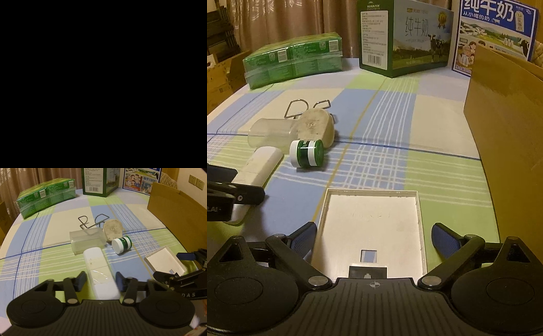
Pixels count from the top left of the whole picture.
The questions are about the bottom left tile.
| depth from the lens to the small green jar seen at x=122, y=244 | 186 millimeters |
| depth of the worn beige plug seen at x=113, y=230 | 210 millimeters |
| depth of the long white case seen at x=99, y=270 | 154 millimeters |
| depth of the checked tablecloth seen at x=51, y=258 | 192 millimeters |
